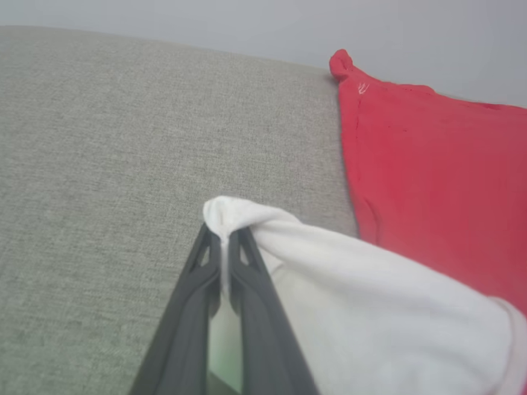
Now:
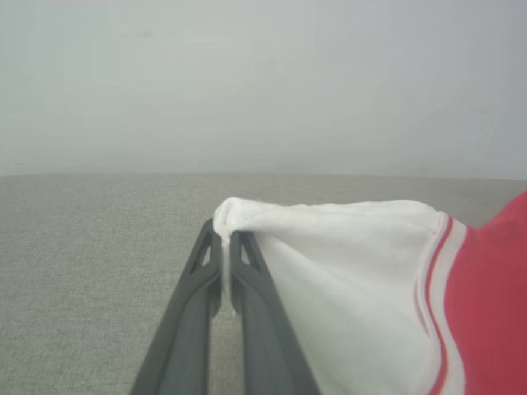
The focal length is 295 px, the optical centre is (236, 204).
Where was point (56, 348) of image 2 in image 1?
[60, 197]
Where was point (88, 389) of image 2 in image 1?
[98, 253]
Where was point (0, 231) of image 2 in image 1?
[10, 68]
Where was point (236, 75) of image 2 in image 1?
out of view
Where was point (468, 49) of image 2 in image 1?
out of view
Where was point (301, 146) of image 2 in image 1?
[377, 56]
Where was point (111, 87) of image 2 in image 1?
out of view
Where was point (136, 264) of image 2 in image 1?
[174, 125]
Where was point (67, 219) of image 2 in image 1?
[92, 67]
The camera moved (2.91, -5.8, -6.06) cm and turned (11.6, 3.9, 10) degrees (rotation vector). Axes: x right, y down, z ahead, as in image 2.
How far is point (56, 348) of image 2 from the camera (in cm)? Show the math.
In image 1: (60, 197)
Lens distortion: too large to triangulate
Depth ~ 19.8 cm
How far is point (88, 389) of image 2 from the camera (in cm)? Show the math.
In image 1: (98, 253)
Lens distortion: too large to triangulate
Depth ~ 17.9 cm
